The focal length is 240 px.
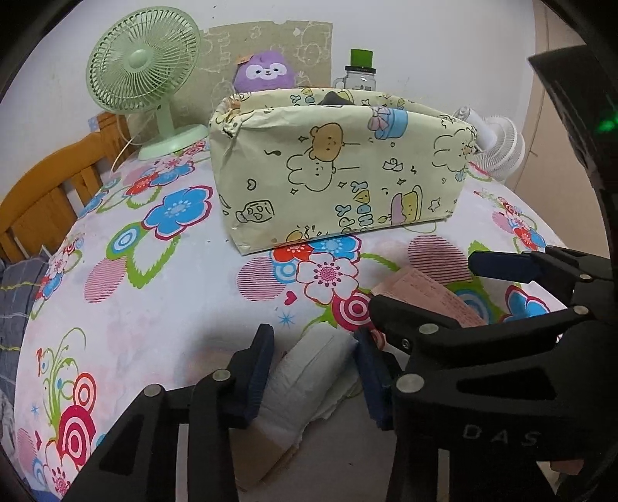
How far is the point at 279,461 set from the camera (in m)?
0.08

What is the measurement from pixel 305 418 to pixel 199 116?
0.66m

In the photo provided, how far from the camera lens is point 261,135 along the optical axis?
10.3 centimetres

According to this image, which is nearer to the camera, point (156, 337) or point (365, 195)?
point (156, 337)

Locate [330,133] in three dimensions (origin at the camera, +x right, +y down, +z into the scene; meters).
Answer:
(0.010, -0.074, 0.113)

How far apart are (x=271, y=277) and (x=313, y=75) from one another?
612 millimetres

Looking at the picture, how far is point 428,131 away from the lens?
0.12 meters

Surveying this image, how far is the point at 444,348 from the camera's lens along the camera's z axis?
61 mm

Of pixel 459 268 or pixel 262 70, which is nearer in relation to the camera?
pixel 459 268

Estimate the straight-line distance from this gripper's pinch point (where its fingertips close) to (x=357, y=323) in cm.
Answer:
2.8

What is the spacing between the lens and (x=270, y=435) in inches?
3.33

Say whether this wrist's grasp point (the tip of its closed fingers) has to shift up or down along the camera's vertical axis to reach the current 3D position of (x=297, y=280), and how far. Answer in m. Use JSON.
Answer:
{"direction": "up", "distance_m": 0.028}

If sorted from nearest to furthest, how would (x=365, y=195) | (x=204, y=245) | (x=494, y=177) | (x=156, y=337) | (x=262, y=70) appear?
(x=156, y=337) < (x=365, y=195) < (x=204, y=245) < (x=262, y=70) < (x=494, y=177)

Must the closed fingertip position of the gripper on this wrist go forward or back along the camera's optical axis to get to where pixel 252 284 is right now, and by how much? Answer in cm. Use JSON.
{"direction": "forward", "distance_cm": 2.3}

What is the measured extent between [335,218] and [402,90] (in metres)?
0.71

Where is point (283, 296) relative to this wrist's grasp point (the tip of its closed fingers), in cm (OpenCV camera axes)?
(-1.7, -1.8, 1.6)

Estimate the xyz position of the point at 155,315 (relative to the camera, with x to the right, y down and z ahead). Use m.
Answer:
(-0.105, 0.031, 0.134)

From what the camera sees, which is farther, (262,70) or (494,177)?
(494,177)

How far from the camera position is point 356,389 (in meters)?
0.11

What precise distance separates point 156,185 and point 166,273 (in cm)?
19.0

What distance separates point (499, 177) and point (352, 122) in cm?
77.1

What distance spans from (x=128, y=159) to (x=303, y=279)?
55.0 centimetres

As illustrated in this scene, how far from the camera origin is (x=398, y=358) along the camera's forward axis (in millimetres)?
116

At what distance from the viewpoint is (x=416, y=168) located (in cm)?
14.5

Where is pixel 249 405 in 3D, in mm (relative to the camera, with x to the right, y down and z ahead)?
(-21, 46, 70)

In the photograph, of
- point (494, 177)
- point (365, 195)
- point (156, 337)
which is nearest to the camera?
point (156, 337)

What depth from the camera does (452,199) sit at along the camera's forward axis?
7.09 inches
